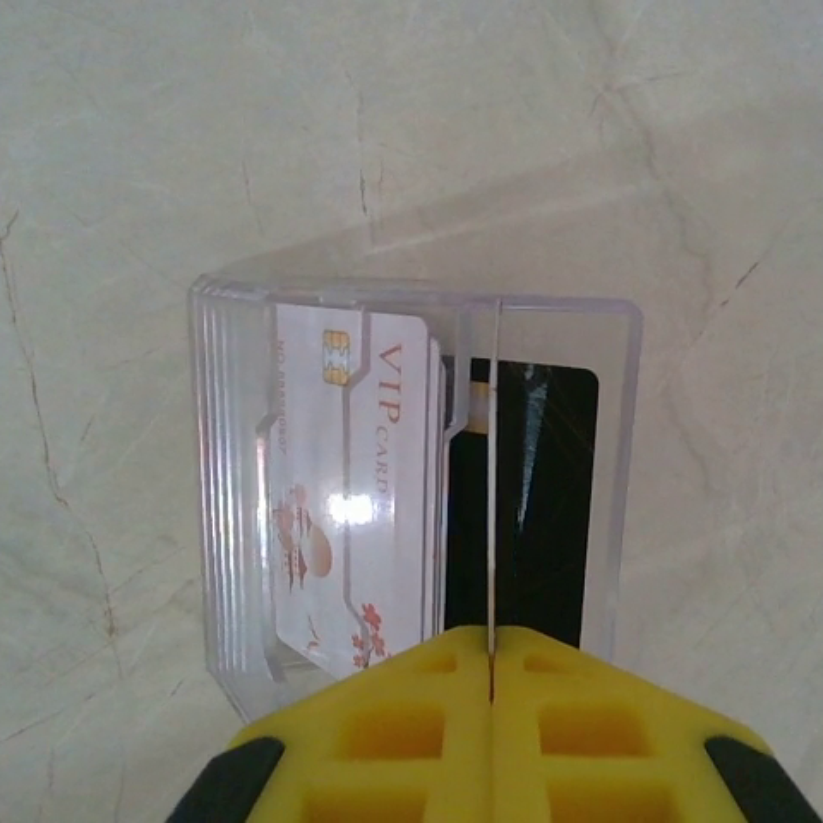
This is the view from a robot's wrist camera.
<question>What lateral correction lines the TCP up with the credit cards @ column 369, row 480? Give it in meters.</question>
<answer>For the credit cards @ column 369, row 480: 0.022 m left.</answer>
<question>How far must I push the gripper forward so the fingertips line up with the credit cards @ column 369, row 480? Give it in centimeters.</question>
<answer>4.0 cm along the approach axis.</answer>
